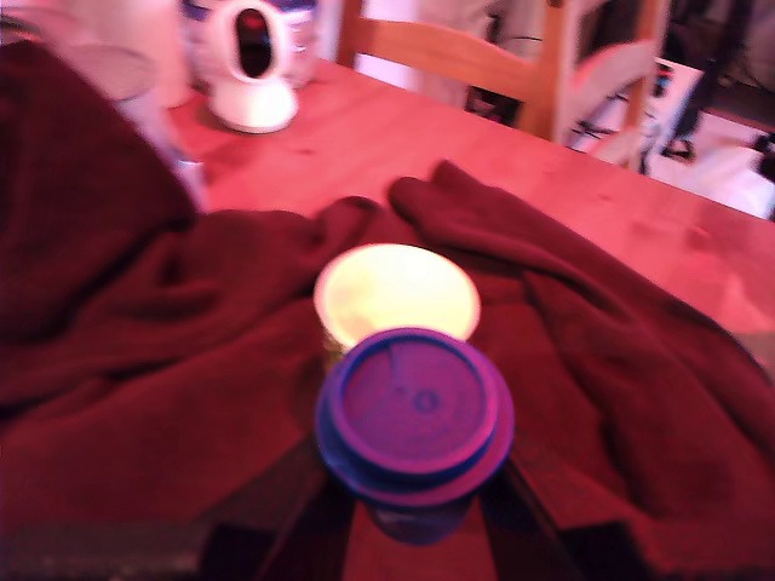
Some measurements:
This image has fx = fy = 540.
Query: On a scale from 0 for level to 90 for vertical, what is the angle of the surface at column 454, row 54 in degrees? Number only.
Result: 84
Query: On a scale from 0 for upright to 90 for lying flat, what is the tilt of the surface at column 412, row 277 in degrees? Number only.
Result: 11
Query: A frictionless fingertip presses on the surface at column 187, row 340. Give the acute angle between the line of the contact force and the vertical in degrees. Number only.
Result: 10
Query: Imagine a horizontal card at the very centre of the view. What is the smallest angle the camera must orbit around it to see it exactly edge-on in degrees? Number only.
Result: 42
